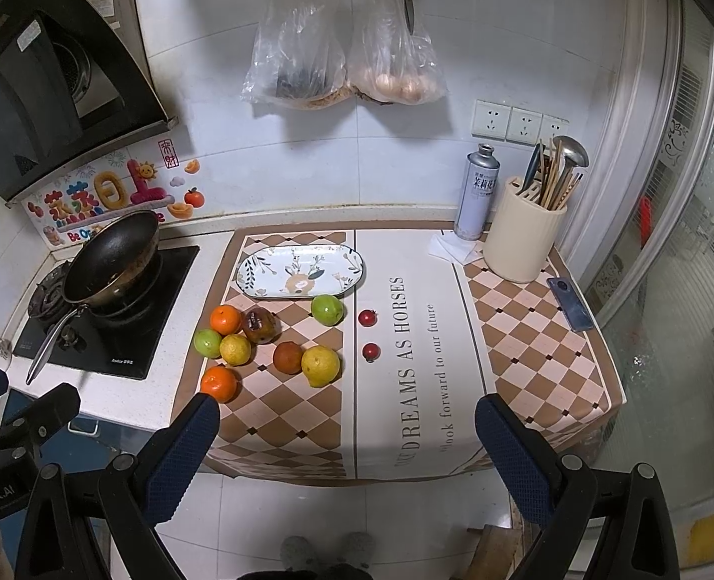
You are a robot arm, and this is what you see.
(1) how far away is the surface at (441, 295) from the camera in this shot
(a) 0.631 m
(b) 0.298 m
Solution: (a)
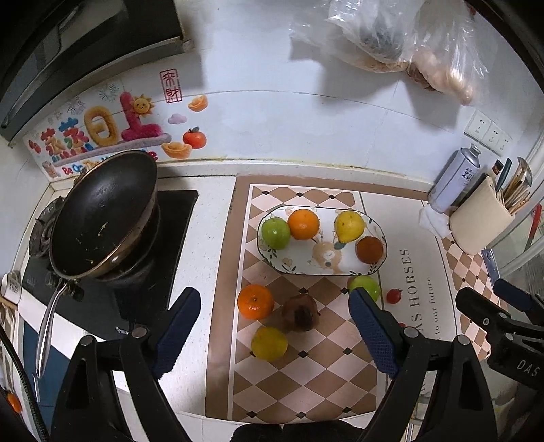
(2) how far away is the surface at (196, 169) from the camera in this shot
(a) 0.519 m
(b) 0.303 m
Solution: (a)
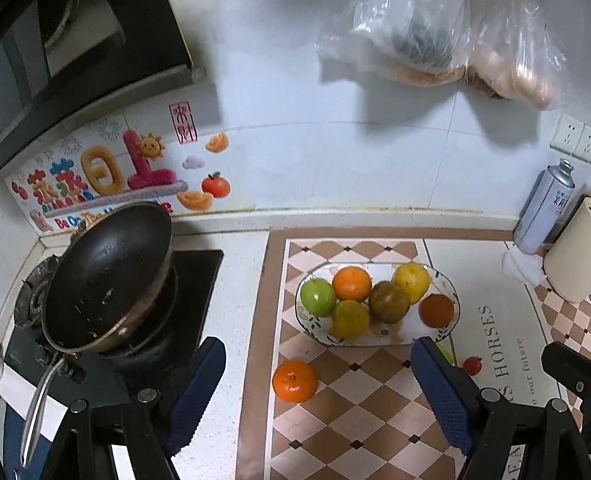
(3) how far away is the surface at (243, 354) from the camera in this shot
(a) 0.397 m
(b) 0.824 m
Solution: (a)
